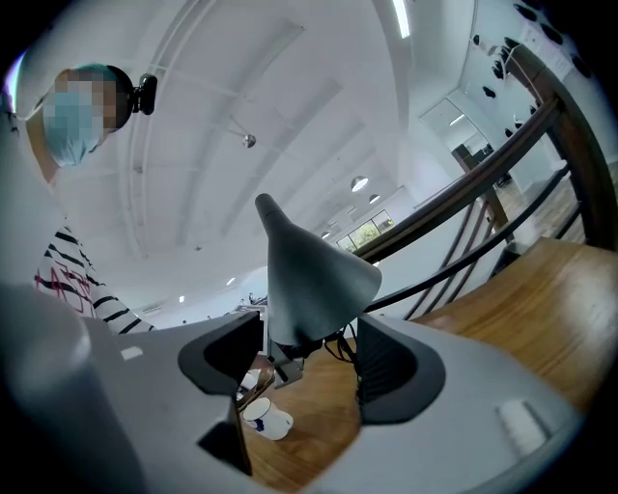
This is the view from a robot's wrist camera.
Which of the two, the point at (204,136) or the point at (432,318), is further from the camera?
point at (204,136)

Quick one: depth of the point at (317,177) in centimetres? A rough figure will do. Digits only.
445

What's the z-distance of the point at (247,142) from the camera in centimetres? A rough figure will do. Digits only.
175

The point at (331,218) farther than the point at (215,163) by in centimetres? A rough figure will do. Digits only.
451

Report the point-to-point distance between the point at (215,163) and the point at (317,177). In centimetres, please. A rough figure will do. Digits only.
299

